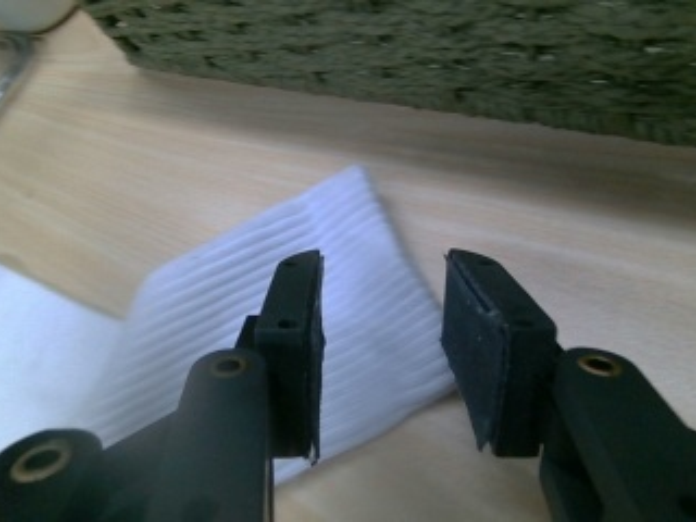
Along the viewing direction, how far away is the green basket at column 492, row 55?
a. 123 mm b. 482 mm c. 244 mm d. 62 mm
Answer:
a.
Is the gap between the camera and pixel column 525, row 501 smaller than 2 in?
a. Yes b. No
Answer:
b.
